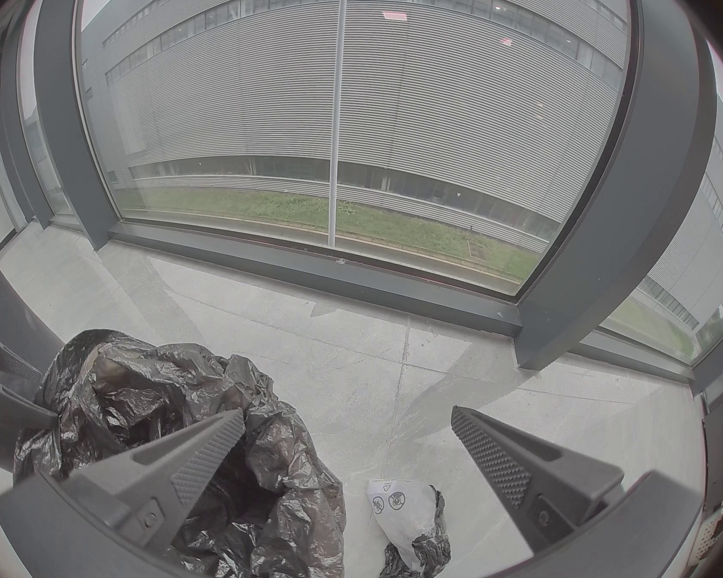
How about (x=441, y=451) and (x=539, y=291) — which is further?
(x=539, y=291)

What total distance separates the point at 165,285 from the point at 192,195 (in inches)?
10.03

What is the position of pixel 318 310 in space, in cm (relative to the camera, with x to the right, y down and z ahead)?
(-9.0, 4.4, 45.6)

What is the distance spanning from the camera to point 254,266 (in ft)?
1.60

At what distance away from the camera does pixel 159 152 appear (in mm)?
402

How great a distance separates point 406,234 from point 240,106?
42.4 cm

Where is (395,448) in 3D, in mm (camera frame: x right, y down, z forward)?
(57, 246, 297)

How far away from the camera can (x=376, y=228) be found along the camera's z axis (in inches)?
18.14

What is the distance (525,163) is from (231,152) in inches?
22.43

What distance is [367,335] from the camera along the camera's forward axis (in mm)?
430

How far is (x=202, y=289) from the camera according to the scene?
17.94 inches

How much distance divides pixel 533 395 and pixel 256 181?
750mm

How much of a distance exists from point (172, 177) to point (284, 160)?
14.63 inches

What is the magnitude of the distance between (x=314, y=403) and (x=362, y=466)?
12.4cm

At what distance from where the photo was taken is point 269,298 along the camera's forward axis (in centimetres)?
46.2

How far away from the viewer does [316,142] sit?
36.3 centimetres

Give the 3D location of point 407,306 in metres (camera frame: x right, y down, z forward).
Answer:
(0.098, 0.037, 0.468)

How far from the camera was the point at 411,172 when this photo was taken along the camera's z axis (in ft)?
1.21

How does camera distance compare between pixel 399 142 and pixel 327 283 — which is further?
pixel 327 283

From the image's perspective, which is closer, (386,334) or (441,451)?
(441,451)

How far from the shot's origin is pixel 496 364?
41.6cm
